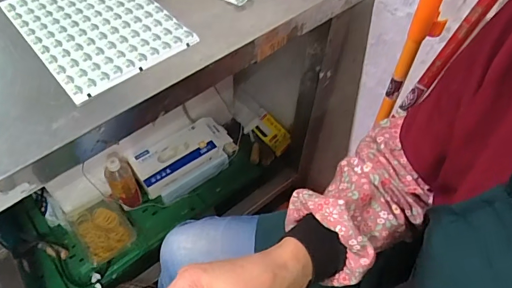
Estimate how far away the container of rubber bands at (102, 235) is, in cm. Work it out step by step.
Edges: (89, 206), (117, 255)
True span: about 14.8 cm
Span in pixels = sqrt((117 - 89)^2 + (255 - 206)^2) = 56 px
Focal length: about 390 px
Distance from the camera = focal length * true span / span in pixels = 390 * 14.8 / 56 = 103.1 cm
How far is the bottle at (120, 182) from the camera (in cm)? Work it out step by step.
Edges: (112, 156), (132, 208)
True span: about 14.5 cm
Span in pixels = sqrt((132 - 112)^2 + (208 - 156)^2) = 56 px
Distance from the camera = focal length * true span / span in pixels = 390 * 14.5 / 56 = 101.0 cm
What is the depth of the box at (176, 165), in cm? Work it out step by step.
Edges: (141, 184), (228, 135)
True span: about 27.9 cm
Span in pixels = sqrt((228 - 141)^2 + (184 - 135)^2) = 100 px
Distance from the camera = focal length * true span / span in pixels = 390 * 27.9 / 100 = 108.8 cm
